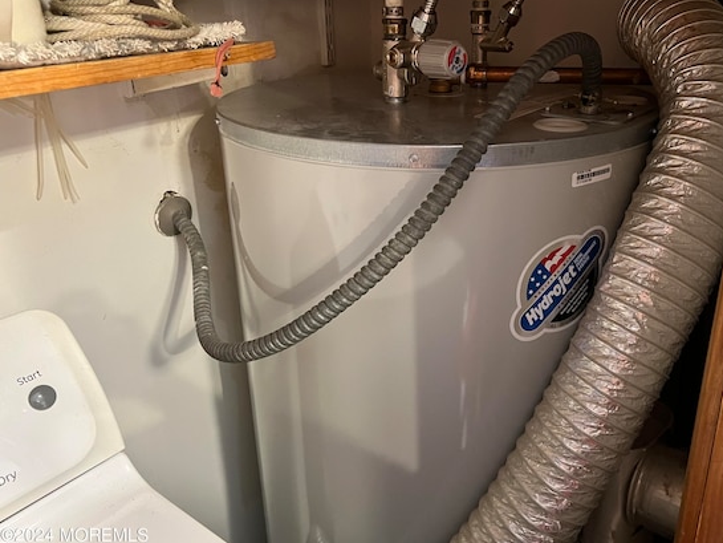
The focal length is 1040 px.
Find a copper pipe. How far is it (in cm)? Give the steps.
Pixel: (559, 71)
Endpoints: (466, 73), (648, 76)
Size in pixels = √((648 − 466)² + (76 − 73)²) = 182 px
Real size ≈ 27.4 cm
Distance = focal length × real size / size in pixels = 1040 × 27.4 / 182 = 156.6 cm
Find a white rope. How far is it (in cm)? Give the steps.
Pixel: (116, 19)
Endpoints: (45, 16), (198, 27)
Size in pixels = √((198 − 45)² + (27 − 16)²) = 153 px
Real size ≈ 17.7 cm
Distance = focal length × real size / size in pixels = 1040 × 17.7 / 153 = 120.3 cm
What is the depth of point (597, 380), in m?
1.292
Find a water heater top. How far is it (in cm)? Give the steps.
Pixel: (425, 122)
Endpoints: (218, 118), (652, 126)
Size in pixels = √((652 − 218)² + (126 − 118)²) = 434 px
Real size ≈ 55.2 cm
Distance = focal length × real size / size in pixels = 1040 × 55.2 / 434 = 132.3 cm
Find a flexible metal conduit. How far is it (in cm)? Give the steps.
Pixel: (399, 240)
Endpoints: (200, 336), (598, 57)
Size in pixels = √((598 − 200)² + (336 − 57)²) = 486 px
Real size ≈ 57.4 cm
Distance = focal length × real size / size in pixels = 1040 × 57.4 / 486 = 122.8 cm
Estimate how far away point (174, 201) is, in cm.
152.8
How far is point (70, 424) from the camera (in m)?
1.249
